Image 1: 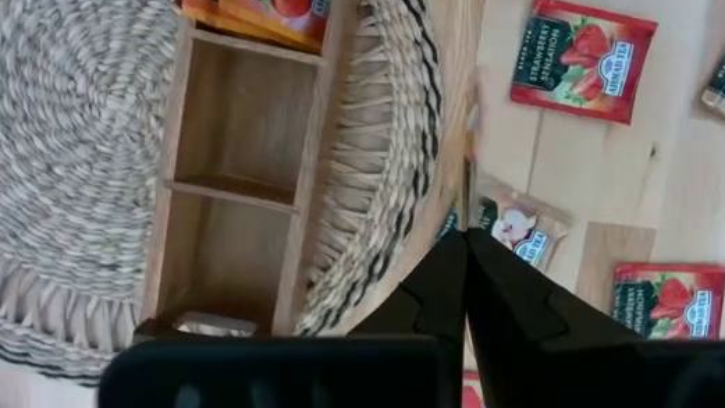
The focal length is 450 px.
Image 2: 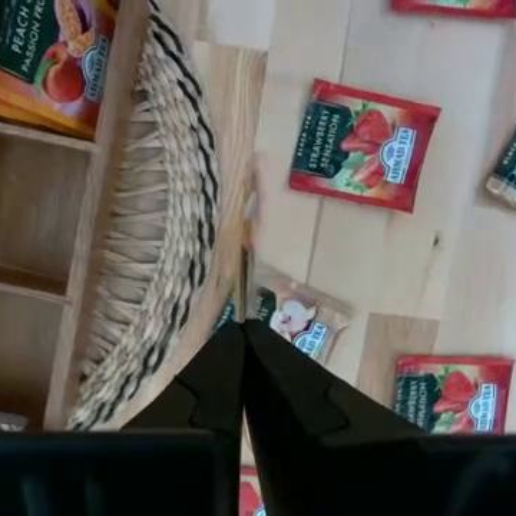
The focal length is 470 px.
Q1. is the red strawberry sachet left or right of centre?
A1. Right.

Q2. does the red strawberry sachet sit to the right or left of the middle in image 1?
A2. Right.

